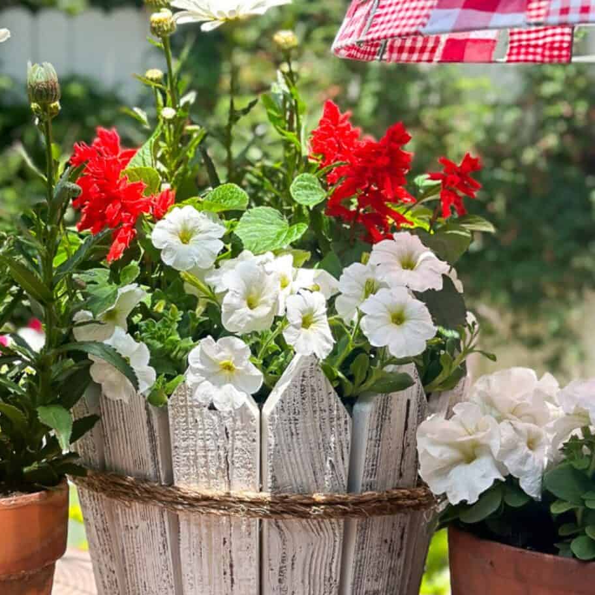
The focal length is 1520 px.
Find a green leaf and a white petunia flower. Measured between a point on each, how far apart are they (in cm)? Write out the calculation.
Green leaf: pixel (104, 356), depth ≈ 97.9 cm
White petunia flower: pixel (459, 453), depth ≈ 101.0 cm
Gap across the image ≈ 24.3 cm
Depth gap = 101.0 - 97.9 = 3.1 cm
Distance = √(gap across the image² + depth gap²) = √(24.3² + 3.1²) = 24.5 cm
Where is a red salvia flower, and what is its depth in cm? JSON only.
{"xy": [363, 172], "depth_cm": 105.1}
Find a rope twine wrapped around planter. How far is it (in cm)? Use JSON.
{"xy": [259, 500], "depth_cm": 100.3}
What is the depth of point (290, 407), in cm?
99.8
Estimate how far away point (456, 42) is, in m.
1.194
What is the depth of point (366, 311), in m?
0.982
